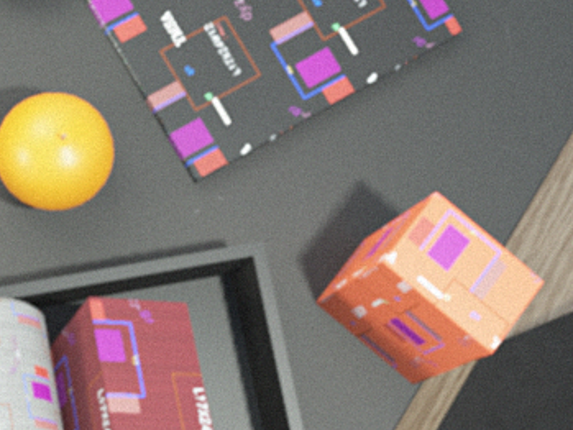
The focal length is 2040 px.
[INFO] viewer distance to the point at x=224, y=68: 1.5 meters
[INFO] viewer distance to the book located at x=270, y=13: 1.5 meters
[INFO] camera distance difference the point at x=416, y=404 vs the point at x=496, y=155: 0.9 meters
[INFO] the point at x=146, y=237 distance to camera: 1.4 meters
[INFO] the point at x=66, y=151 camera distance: 1.4 meters
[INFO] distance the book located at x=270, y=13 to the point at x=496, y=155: 0.2 meters
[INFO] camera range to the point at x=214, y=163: 1.5 meters
